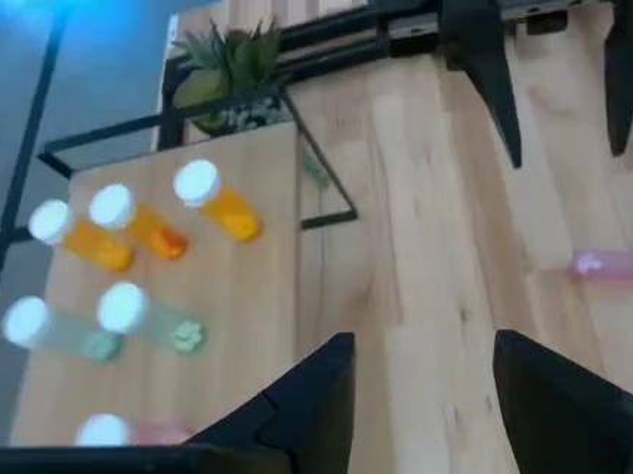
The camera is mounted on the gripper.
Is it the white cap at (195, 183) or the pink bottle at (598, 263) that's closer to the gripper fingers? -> the white cap
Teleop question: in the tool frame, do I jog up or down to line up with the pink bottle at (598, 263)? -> down
